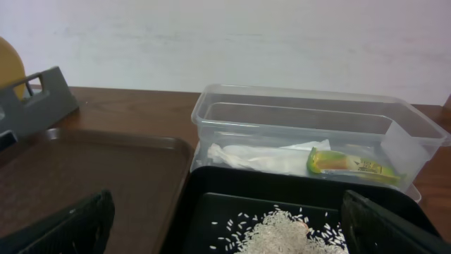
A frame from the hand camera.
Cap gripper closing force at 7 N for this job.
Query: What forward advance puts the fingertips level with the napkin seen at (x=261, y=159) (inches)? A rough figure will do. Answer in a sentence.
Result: Along the tool axis, the napkin seen at (x=261, y=159) sits beyond the tool tip by 9 inches.
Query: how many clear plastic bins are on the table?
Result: just one
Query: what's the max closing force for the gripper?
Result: The closing force is capped at 7 N.
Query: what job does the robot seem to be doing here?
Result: cleaning up spilled white bits
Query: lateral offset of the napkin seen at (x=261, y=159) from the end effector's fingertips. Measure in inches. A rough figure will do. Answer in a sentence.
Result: The lateral shift required before the jaws line up with the napkin seen at (x=261, y=159) is 2 inches to the right.
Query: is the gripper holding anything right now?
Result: No, the jaws look open with nothing held between them.
